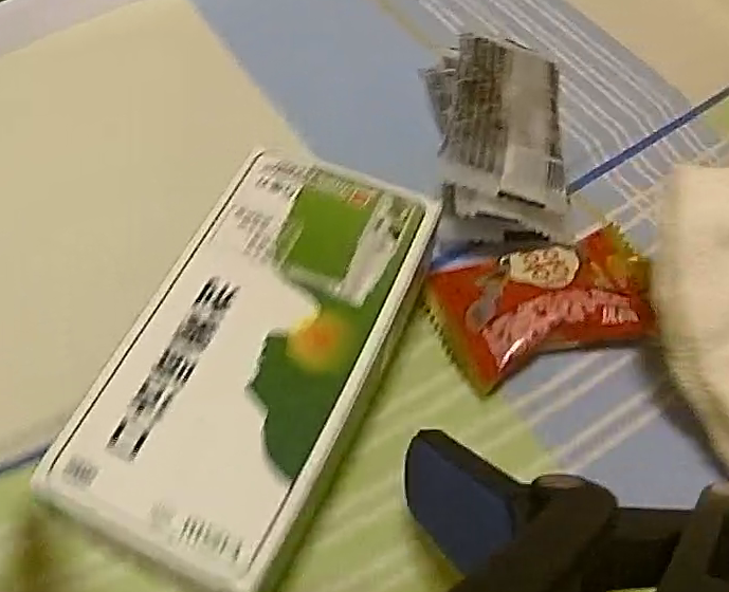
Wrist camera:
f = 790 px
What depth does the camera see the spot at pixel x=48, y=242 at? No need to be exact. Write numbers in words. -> Two hundred thirty-three millimetres.
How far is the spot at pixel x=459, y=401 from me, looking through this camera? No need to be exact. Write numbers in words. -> Two hundred twelve millimetres.
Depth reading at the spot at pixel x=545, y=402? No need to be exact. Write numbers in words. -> Two hundred thirteen millimetres.
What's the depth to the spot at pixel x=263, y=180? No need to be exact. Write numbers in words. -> Two hundred eleven millimetres.
